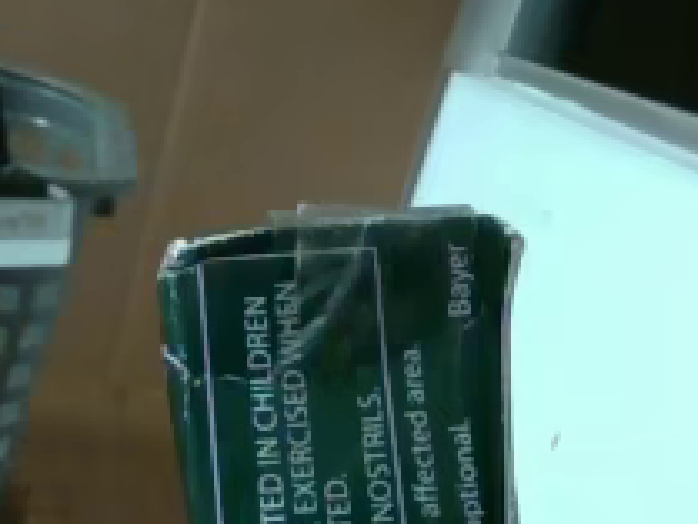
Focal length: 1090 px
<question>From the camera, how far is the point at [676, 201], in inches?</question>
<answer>24.8</answer>
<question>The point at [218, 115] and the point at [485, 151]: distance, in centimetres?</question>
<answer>22.6</answer>
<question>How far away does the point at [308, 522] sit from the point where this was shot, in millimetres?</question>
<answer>70</answer>
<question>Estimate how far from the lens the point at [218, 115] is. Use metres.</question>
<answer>0.923</answer>
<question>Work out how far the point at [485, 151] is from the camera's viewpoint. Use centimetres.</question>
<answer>87.5</answer>
